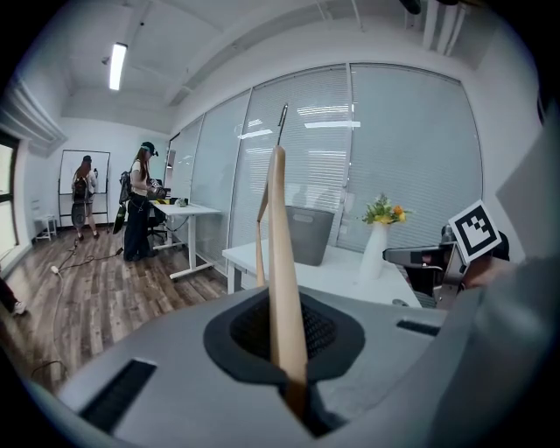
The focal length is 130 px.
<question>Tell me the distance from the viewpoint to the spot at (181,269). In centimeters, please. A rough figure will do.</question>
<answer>Somewhere near 145 centimeters.</answer>
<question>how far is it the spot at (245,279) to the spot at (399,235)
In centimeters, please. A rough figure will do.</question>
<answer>roughly 149 centimeters</answer>
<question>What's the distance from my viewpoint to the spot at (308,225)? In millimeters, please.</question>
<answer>527 millimeters.</answer>
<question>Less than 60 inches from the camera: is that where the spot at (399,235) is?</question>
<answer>yep</answer>
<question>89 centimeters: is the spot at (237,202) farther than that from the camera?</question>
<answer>yep</answer>
